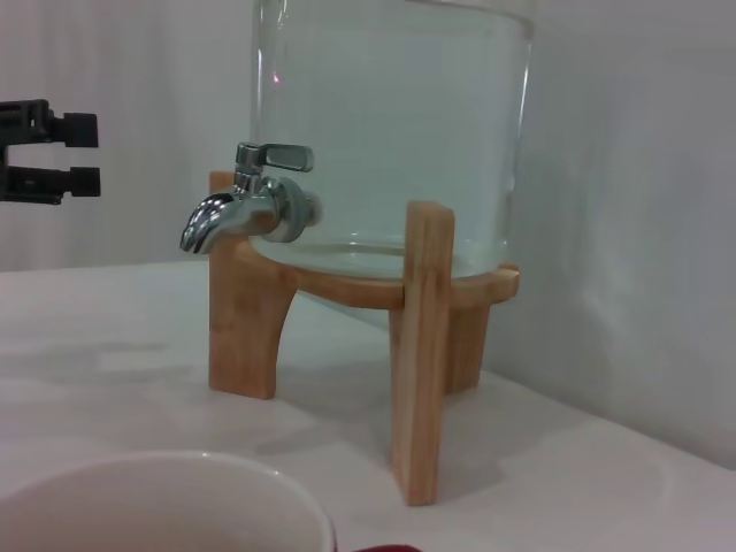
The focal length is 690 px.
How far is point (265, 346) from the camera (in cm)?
44.5
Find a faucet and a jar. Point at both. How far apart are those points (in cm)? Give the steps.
Faucet: pixel (269, 207), depth ≈ 34.1 cm
Jar: pixel (403, 91), depth ≈ 33.2 cm
Offset across the image ≈ 8.5 cm
Depth offset = 34.1 - 33.2 = 0.9 cm
Total distance = sqrt(offset across the image^2 + depth offset^2) = sqrt(8.5^2 + 0.9^2) = 8.5 cm
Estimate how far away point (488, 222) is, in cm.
36.5
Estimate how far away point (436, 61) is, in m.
0.330
